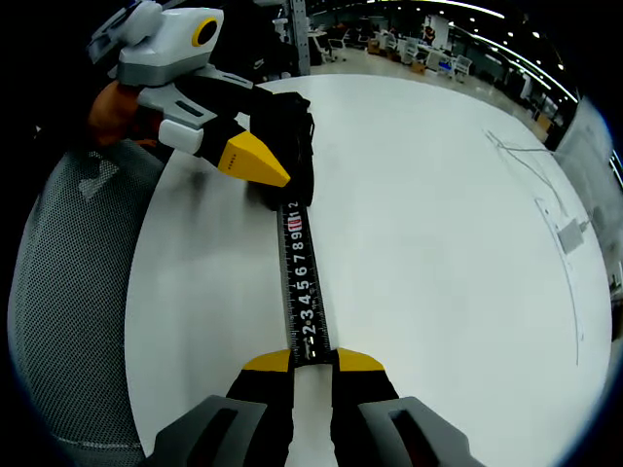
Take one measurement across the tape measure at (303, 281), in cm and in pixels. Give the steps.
True span ≈ 2.2 cm
Edge pixels: (283, 285), (318, 279)
Span in pixels = √((318 − 283)² + (285 − 279)²) = 36 px
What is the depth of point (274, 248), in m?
0.157
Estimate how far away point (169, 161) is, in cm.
23.3
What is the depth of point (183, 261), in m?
0.159
